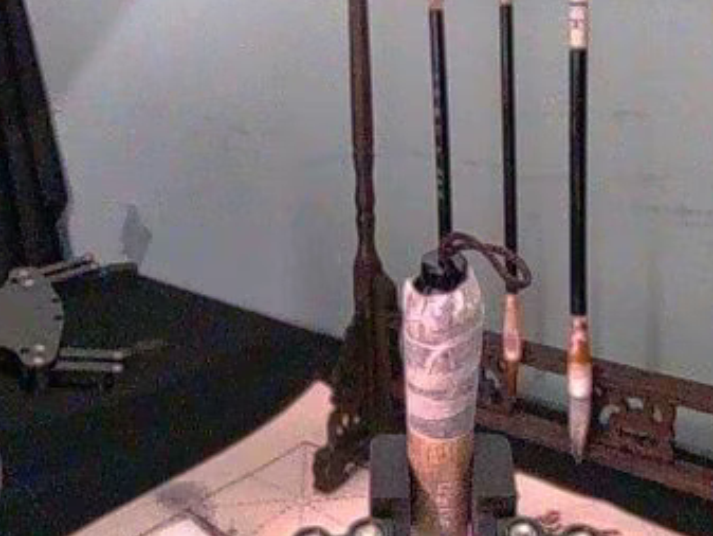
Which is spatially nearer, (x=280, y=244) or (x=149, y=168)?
(x=280, y=244)

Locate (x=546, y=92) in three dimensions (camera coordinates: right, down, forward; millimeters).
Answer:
(128, -119, 548)

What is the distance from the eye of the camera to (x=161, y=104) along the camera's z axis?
2.866 ft

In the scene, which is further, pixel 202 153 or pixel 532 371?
pixel 202 153

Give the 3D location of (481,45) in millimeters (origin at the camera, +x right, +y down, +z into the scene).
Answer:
(88, -157, 574)

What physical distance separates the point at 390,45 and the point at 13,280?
1.037 ft

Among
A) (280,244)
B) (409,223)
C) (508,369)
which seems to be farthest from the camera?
(280,244)

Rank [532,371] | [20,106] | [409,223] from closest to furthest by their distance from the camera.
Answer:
[532,371], [409,223], [20,106]

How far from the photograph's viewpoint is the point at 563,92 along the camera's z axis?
0.539 m

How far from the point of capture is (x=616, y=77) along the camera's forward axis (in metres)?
0.510

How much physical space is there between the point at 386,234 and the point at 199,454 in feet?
0.747

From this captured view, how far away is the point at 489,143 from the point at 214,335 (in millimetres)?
344

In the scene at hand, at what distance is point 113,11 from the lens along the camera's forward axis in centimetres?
88.5

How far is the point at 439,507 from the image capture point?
15.3 cm

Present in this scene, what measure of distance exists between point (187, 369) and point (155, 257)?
0.267 meters

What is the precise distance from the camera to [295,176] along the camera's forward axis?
76.2 cm

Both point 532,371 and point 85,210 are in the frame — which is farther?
point 85,210

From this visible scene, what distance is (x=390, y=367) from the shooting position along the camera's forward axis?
53.9cm

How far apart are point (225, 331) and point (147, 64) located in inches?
11.63

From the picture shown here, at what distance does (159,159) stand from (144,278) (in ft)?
0.510

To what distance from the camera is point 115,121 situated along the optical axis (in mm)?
946

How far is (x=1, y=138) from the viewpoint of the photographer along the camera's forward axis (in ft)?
3.376

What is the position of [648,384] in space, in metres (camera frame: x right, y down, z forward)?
(0.148, 0.059, 0.422)
